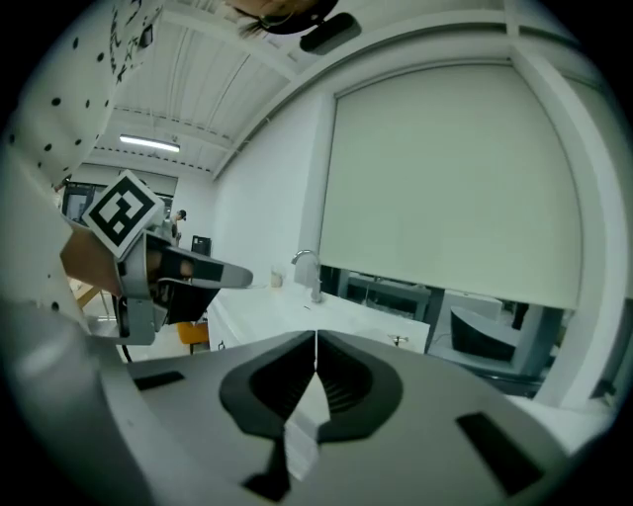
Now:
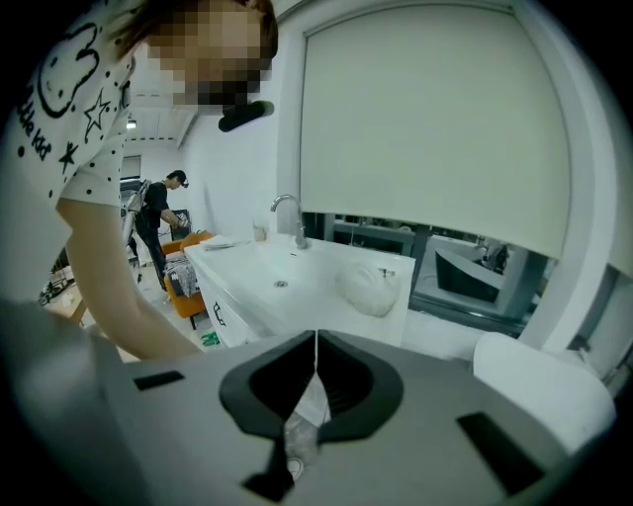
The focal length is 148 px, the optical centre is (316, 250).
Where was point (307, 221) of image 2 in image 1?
[323, 275]
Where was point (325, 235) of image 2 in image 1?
[340, 289]
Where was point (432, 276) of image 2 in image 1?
[447, 334]
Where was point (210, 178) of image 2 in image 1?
[238, 217]
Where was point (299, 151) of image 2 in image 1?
[322, 208]
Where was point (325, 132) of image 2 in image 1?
[348, 194]
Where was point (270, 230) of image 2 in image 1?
[287, 278]
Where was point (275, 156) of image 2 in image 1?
[301, 211]
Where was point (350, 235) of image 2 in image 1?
[365, 291]
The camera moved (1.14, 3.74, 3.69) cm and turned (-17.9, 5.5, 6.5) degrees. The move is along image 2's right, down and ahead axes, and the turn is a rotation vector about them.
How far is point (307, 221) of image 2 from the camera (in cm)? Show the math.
Match in image 1: (323, 275)
Lens distortion: small
With the camera's turn undone = (323, 275) rotated by (17.9, -5.5, -6.5) degrees = (309, 228)
Parallax in y = 228 − 221 = 7 px, too small to triangulate
Estimated depth ≈ 108.3 cm
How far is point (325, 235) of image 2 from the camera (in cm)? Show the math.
Match in image 1: (340, 289)
Lens distortion: small
With the camera's turn undone = (340, 289) rotated by (17.9, -5.5, -6.5) degrees = (327, 240)
Parallax in y = 240 − 235 = 5 px, too small to triangulate
Estimated depth ≈ 130.9 cm
